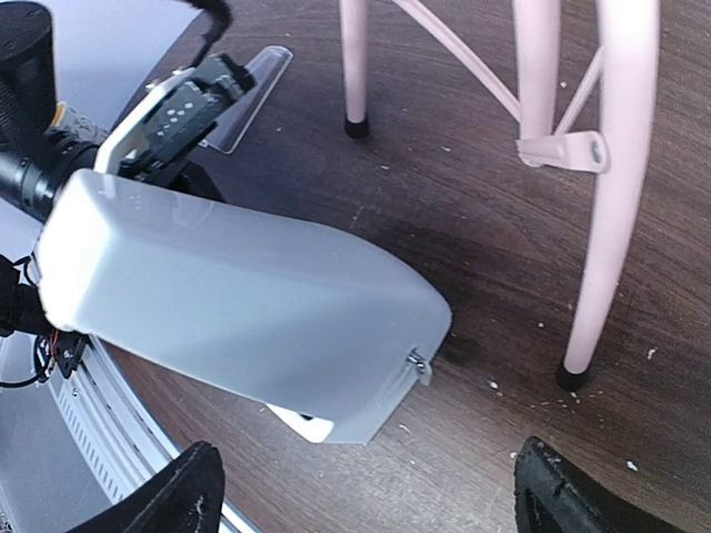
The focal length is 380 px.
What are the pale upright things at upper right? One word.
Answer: Legs
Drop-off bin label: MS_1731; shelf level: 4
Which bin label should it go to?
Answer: It should go to the bin labelled MS_1731.
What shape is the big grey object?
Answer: It is a long, boxy shape with a slanted end.
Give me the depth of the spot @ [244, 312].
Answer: 9.5 cm
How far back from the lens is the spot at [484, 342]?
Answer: 21.7 cm
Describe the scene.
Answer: A large glossy grey boxy object sits over a dark wood-grain surface, with black mechanical parts and cables at the left. Pale pinkish legs with black tips stand at the upper right. Two dark gripper fingers poke in at the bottom edge.
